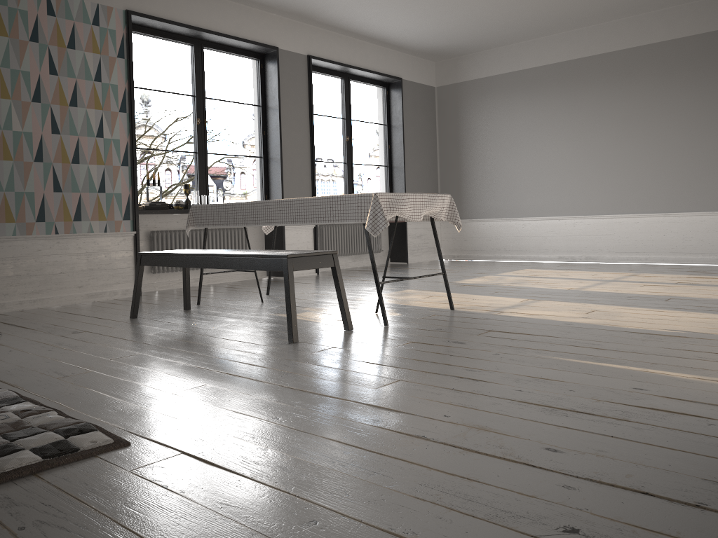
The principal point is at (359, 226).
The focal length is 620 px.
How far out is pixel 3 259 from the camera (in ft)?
15.9

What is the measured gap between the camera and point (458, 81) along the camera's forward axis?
9161 millimetres

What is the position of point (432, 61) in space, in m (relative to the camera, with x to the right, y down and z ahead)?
(1.10, -2.50, 9.35)

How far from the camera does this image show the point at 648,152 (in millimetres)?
7445

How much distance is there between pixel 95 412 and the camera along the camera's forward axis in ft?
6.94

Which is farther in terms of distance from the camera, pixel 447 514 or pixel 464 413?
pixel 464 413

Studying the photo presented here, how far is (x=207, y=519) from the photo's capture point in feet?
4.29

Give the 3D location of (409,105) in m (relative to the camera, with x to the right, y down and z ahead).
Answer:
(0.72, -1.74, 8.91)

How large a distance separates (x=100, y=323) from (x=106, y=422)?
230 centimetres

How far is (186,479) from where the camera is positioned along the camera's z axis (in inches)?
59.9

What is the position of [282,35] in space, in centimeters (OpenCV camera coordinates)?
(-87, -220, 712)

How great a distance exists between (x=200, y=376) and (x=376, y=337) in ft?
3.43

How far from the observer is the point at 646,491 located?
1.36 meters

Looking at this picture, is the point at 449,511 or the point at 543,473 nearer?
the point at 449,511

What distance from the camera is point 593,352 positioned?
277 centimetres

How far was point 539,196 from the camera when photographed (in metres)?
8.38

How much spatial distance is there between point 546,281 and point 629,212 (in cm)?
254

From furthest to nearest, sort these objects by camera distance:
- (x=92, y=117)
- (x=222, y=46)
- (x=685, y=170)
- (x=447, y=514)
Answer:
(x=685, y=170) → (x=222, y=46) → (x=92, y=117) → (x=447, y=514)

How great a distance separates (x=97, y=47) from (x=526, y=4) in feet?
15.0

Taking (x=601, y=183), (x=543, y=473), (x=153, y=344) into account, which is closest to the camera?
(x=543, y=473)

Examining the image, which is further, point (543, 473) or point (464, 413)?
point (464, 413)

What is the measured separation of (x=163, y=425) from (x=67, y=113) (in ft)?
13.6

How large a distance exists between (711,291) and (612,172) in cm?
326
